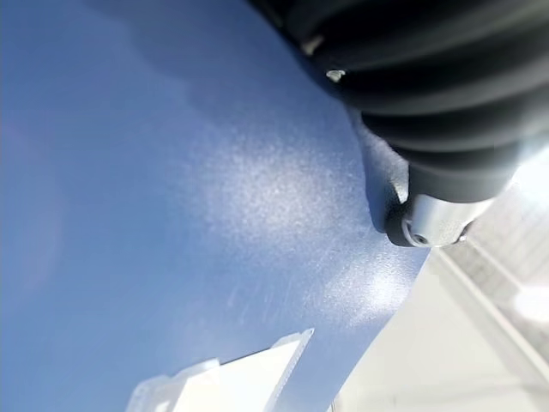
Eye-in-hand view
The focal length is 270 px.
Range to the surface at column 396, row 308?
A: 3 centimetres
B: 6 centimetres
C: 13 centimetres
C: 13 centimetres
Work out which of the surface at column 260, row 170 and the surface at column 354, row 159 is closer to the camera.
A: the surface at column 354, row 159
B: the surface at column 260, row 170
B: the surface at column 260, row 170
What's the camera's distance to the surface at column 99, row 339? Roughly is fine.
7 centimetres
What's the range from the camera to the surface at column 175, row 344?
A: 8 centimetres
B: 5 centimetres
A: 8 centimetres
Which sits in front relative to the camera, the surface at column 357, row 330 or the surface at column 335, row 162?
A: the surface at column 335, row 162
B: the surface at column 357, row 330
A: the surface at column 335, row 162
Estimate the true distance between the surface at column 396, row 308 and the surface at column 354, row 159.
A: 5 centimetres
B: 4 centimetres
C: 8 centimetres
D: 12 centimetres
C: 8 centimetres
If you measured straight from the surface at column 260, row 170 to the surface at column 99, row 339 with a ruler, what would you get?
A: 8 centimetres
B: 16 centimetres
C: 6 centimetres
D: 11 centimetres
C: 6 centimetres
